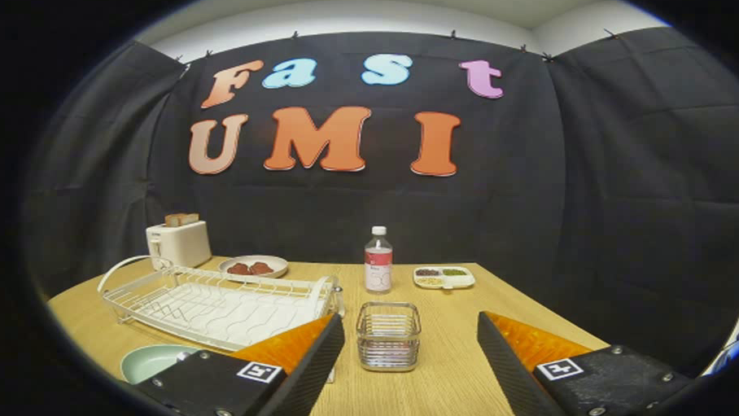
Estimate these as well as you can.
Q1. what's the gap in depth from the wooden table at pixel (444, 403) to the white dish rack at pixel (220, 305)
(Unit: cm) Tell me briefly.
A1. Approximately 22.8 cm.

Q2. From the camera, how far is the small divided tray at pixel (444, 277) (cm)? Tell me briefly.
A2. I'd say 65.2 cm.

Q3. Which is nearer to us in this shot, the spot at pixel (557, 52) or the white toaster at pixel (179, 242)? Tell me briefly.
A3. The nearer one is the white toaster at pixel (179, 242).

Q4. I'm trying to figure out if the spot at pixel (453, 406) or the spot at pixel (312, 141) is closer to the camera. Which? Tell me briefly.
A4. Pretty sure it's the spot at pixel (453, 406).

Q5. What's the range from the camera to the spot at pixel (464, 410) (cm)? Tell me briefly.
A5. 19.4 cm or so.

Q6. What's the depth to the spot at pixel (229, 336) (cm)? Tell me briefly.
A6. Its depth is about 33.3 cm.

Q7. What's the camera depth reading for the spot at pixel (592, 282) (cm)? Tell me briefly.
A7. Roughly 65.4 cm.

